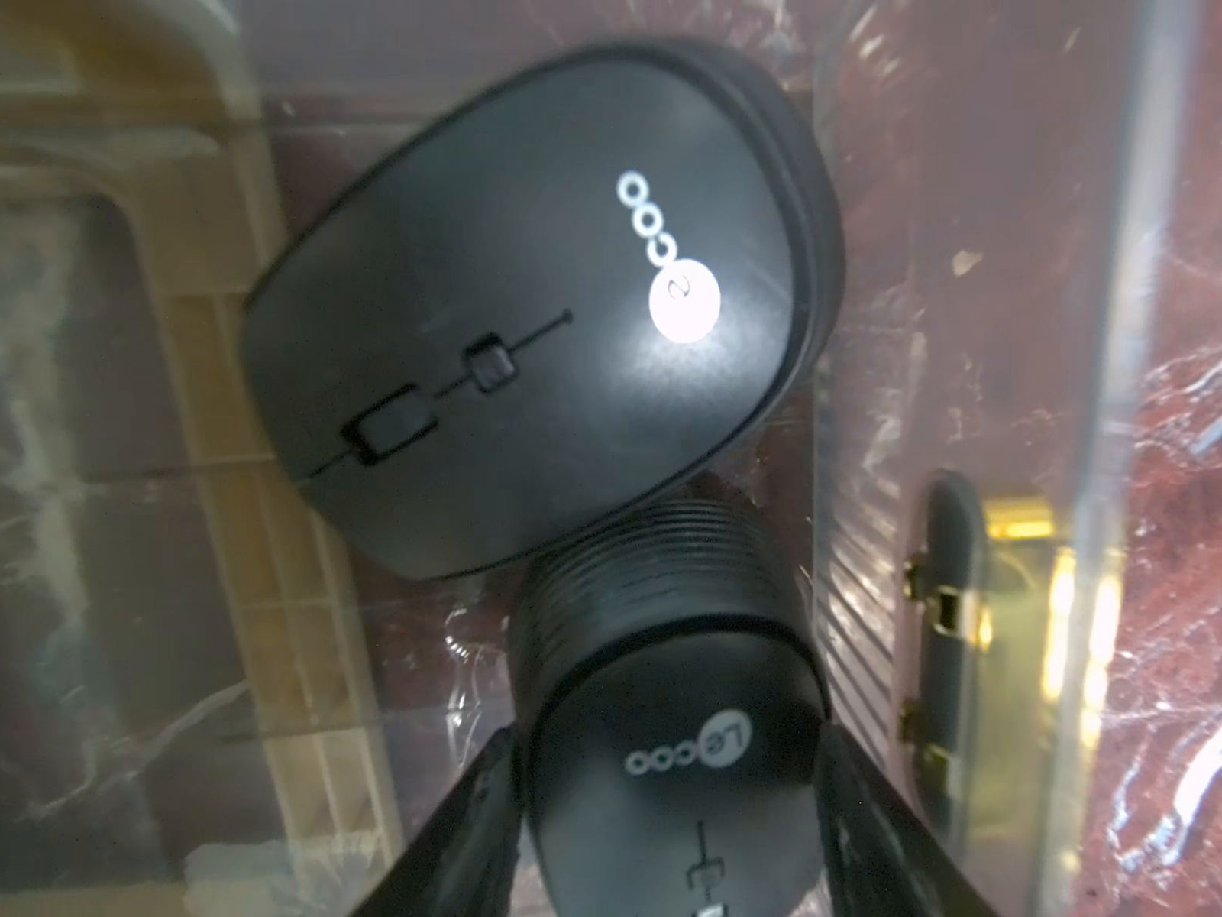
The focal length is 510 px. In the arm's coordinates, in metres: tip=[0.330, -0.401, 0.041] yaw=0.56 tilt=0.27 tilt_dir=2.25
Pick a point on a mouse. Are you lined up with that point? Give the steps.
Mouse: at (467, 288)
Spot straight below the gripper: (667, 746)
Gap right in the picture ≈ -0.024 m
Gap up in the picture ≈ 0.075 m
Picture right, in the arm's axes = (cos(yaw), sin(yaw)) = (cos(0.56), sin(0.56)) = (0.847, 0.531)
Picture up, in the arm's axes = (-sin(yaw), cos(yaw)) = (-0.531, 0.847)
Move = gap right × picture right + gap up × picture up = -0.024 × (0.847, 0.531) + 0.075 × (-0.531, 0.847) = (-0.060, 0.051) m
New position = tip + move = (0.330, -0.401) + (-0.060, 0.051) = (0.270, -0.350) m
Distance to move = √((-0.060)² + 0.051²) = 0.079 m
Lined up (within 0.02 m)? 0.079 ≥ 0.02, so no
